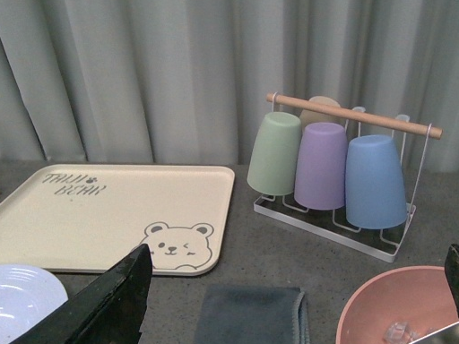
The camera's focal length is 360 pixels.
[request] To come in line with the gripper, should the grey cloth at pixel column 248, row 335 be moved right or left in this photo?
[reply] right
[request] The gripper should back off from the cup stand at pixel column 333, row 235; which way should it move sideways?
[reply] left
